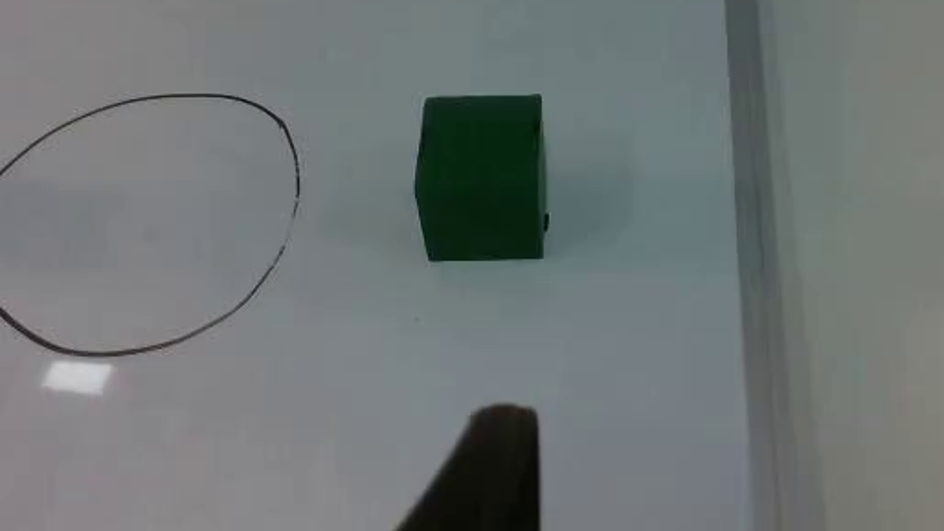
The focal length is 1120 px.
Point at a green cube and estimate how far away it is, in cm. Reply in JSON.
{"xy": [482, 175], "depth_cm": 44.0}
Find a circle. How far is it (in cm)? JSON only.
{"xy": [138, 226], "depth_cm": 49.6}
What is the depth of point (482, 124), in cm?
45.6
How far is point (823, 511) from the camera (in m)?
0.399
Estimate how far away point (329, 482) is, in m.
0.412
